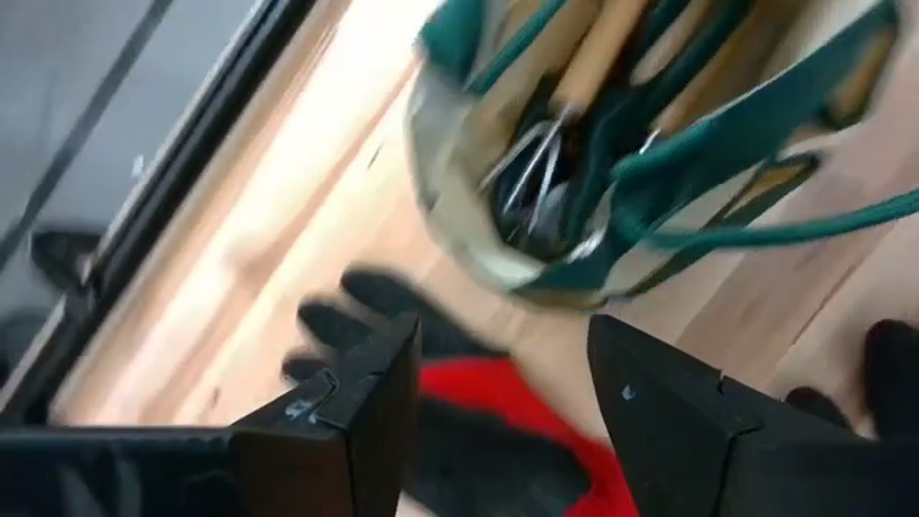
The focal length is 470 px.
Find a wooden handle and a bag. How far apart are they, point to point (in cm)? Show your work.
Wooden handle: at (605, 40), depth ~ 15.1 cm
Bag: at (629, 187), depth ~ 13.9 cm
Gap across the image ~ 5.0 cm
Depth gap = 15.1 - 13.9 = 1.2 cm
Distance = sqrt(gap across the image**2 + depth gap**2) = sqrt(5.0**2 + 1.2**2) = 5.1 cm
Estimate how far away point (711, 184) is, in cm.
13.6
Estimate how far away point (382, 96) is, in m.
0.31
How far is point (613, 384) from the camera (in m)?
0.09
